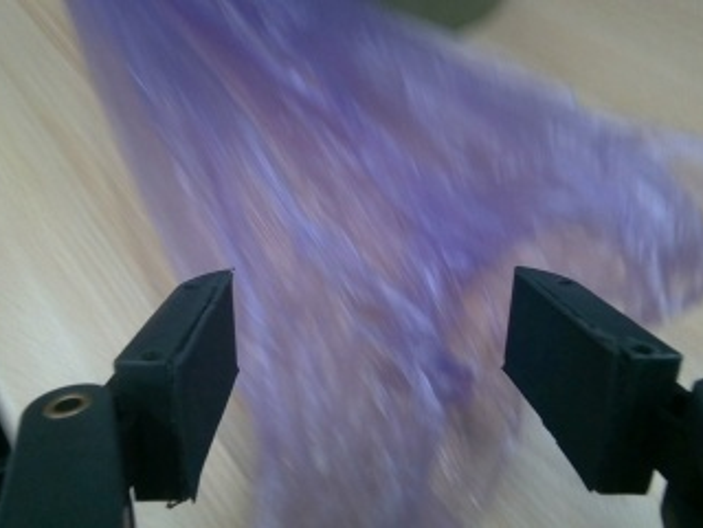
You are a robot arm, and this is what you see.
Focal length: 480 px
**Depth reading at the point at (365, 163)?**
19.4 centimetres.

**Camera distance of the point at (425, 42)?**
24.1 centimetres.

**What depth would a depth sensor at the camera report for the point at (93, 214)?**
17.0 centimetres.

